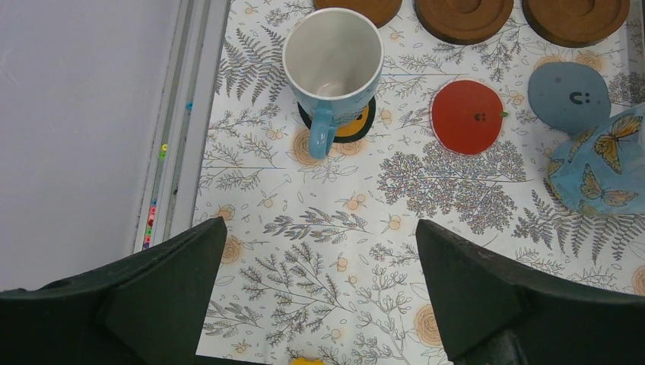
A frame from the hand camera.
Q: Exercise: find the lateral displacement from the fingertips to the white-and-blue cup. Measure in centimeters. Roughly is fine.
A: Right: 1 cm
Q: Left/right offset of the grey-blue coaster located at (570, 102) with respect to the end effector? Measure in centimeters. Roughly is fine.
A: Right: 27 cm
Q: Looking at the image, how far left or right of the fingertips is the red coaster located at (468, 113)? Measure in centimeters. Roughly is fine.
A: Right: 16 cm
Q: how far till the fingertips are even with the grey-blue coaster located at (570, 102)
Measure in centimeters. Roughly is fine.
A: 21 cm
Q: Would the hand remain short of the red coaster located at (468, 113) following a 28 cm forward move along its axis?
A: No
Q: What's the remaining forward stroke to the white-and-blue cup? Measure in centimeters. Roughly is fine.
A: 21 cm
